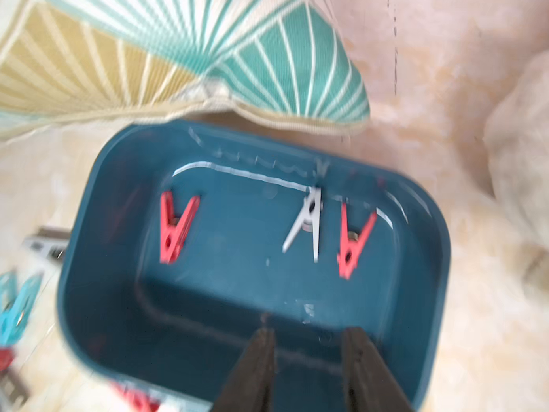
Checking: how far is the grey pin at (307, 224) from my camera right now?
230 mm

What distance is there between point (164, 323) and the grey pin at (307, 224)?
145 mm

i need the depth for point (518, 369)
202 mm

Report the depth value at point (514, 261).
208 mm

